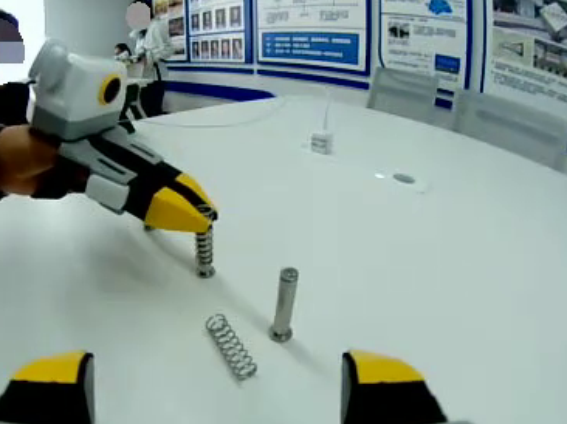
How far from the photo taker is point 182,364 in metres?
0.190

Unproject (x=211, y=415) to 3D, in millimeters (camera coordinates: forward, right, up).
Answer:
(161, -36, -119)

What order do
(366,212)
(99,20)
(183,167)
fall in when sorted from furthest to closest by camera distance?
(99,20), (183,167), (366,212)

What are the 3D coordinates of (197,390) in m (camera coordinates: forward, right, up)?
(0.175, -0.048, -0.111)

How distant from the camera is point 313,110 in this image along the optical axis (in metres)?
0.993

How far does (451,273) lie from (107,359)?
0.315 metres

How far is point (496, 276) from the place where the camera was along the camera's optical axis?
0.295 m

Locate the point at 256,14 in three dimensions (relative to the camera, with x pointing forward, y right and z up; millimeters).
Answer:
(2634, -176, 1827)

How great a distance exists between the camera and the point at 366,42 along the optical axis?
207.8 centimetres

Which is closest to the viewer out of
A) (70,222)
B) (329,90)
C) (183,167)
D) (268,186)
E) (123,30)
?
(70,222)

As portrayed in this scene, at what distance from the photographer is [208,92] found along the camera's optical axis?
3.543m

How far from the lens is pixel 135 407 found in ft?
0.507

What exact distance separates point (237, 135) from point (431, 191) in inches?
16.22

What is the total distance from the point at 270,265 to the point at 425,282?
150 mm

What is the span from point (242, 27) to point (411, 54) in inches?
67.99

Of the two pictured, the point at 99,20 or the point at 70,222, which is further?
the point at 99,20

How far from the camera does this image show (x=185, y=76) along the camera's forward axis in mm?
3724

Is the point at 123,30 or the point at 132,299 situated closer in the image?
the point at 132,299

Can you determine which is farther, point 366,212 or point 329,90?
point 329,90

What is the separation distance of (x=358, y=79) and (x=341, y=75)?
0.154 m

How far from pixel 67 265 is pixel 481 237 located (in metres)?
0.473

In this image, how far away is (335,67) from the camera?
7.704ft

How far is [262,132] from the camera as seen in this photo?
2.363 feet
